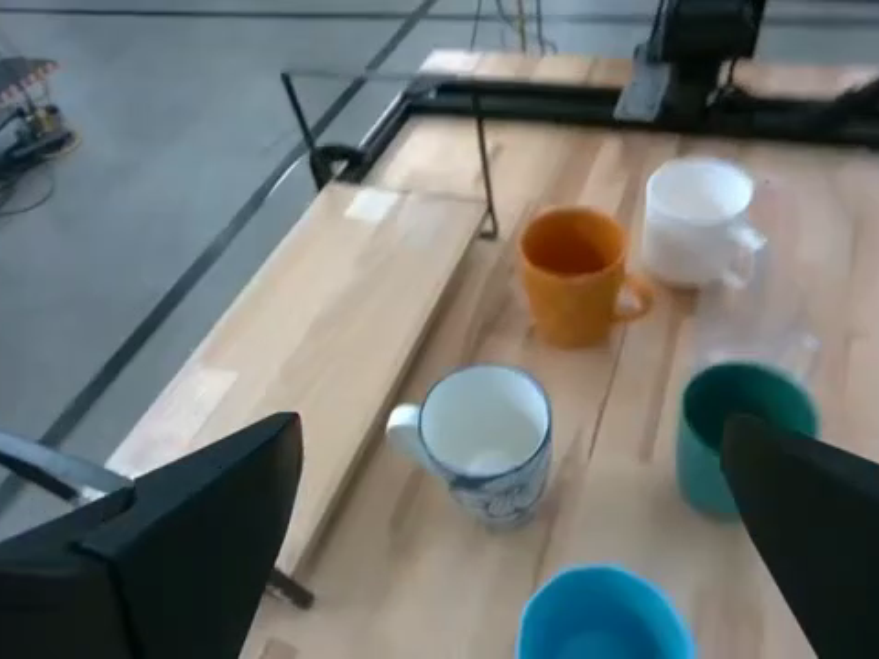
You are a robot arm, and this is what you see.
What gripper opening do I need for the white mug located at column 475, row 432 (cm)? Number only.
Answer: 9.5
